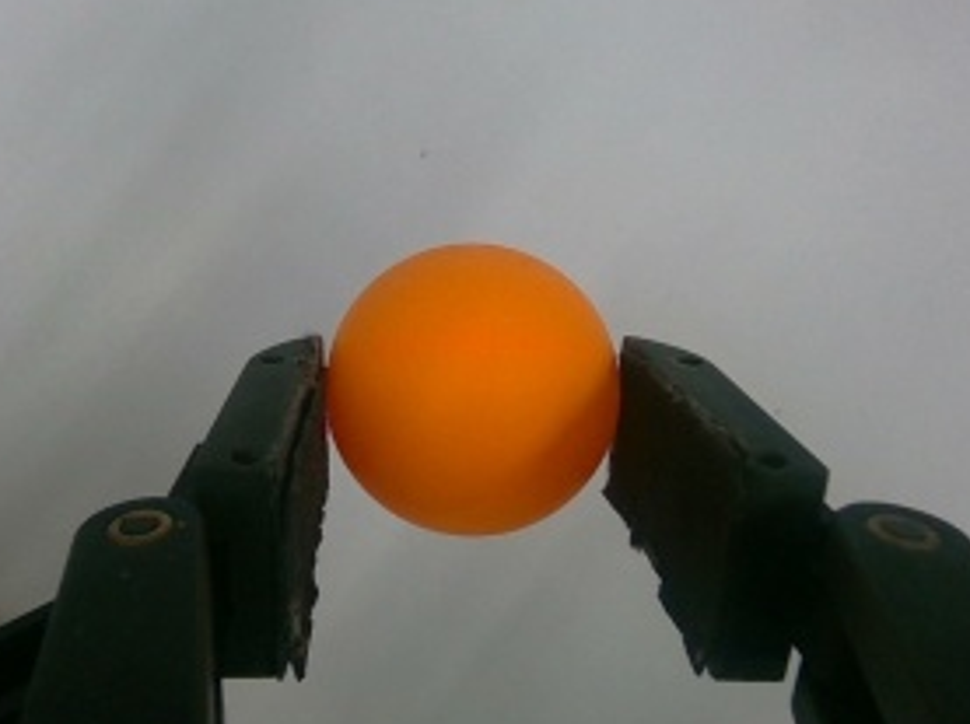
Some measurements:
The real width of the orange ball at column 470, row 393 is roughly 3.5cm.
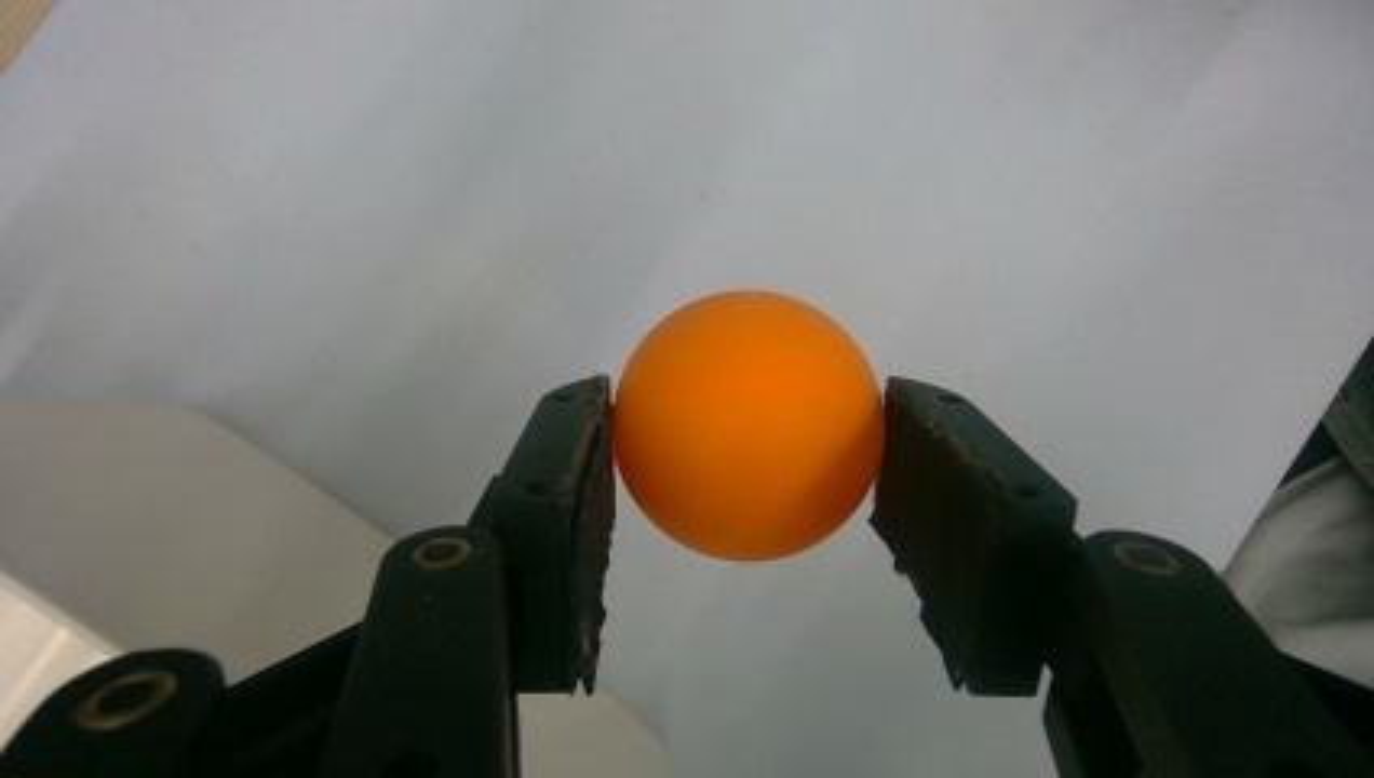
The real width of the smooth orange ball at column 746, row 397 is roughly 3.5cm.
